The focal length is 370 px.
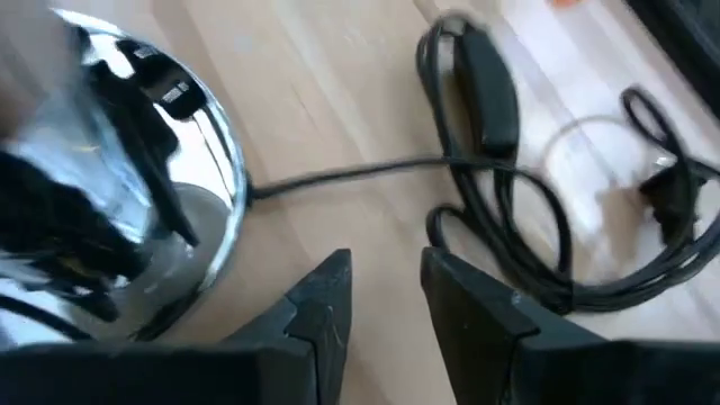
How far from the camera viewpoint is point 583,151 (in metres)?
0.181

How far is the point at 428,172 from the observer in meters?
0.144

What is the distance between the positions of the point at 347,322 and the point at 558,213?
0.112 metres

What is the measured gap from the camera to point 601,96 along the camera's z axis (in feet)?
0.670

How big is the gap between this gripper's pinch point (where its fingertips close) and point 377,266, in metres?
0.014

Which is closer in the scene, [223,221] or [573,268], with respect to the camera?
[223,221]

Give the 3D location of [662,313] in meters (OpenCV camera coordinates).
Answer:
(0.129, 0.047, 0.156)

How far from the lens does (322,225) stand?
0.397 feet

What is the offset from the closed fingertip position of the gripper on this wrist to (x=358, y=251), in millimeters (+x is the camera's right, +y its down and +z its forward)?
(-12, -3, 13)

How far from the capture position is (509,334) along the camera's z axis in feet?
0.202

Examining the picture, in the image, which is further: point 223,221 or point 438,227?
point 438,227

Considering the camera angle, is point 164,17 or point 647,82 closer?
point 164,17

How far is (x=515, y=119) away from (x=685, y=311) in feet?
0.380

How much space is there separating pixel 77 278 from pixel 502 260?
13.1cm

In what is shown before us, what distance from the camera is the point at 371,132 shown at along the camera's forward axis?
0.142 metres

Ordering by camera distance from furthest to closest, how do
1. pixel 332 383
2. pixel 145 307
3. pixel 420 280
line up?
1. pixel 420 280
2. pixel 145 307
3. pixel 332 383

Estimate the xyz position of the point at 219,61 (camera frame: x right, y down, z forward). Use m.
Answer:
(-0.051, -0.051, 0.132)

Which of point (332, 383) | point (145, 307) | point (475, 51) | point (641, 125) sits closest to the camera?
point (332, 383)

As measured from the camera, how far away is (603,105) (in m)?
0.202

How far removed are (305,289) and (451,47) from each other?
14.6cm

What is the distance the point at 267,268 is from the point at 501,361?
7.0 centimetres

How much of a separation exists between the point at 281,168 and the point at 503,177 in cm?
8.5

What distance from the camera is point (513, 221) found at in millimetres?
142

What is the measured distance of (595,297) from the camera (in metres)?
0.141

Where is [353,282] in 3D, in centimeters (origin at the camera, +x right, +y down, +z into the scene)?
(-0.2, 2.5, 11.7)

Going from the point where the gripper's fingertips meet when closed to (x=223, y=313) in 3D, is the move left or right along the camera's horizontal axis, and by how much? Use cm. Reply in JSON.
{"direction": "left", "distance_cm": 4.9}

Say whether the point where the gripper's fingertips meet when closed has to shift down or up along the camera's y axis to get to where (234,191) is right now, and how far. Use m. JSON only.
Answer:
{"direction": "up", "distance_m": 0.022}
